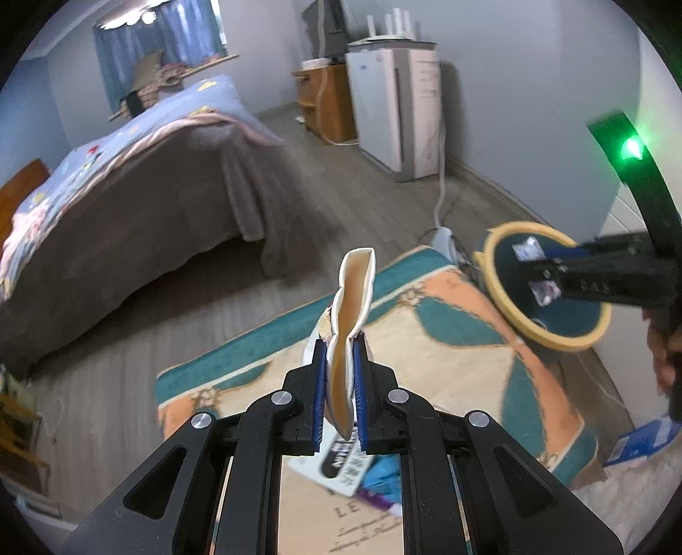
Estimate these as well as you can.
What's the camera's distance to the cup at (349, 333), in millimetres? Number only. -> 114
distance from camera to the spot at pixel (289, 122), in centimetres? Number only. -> 207.1
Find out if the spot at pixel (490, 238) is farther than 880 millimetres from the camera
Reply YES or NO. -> NO
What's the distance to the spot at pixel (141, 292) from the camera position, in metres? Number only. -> 0.823
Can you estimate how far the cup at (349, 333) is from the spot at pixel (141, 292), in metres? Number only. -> 1.071
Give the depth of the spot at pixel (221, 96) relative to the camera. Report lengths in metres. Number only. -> 0.576
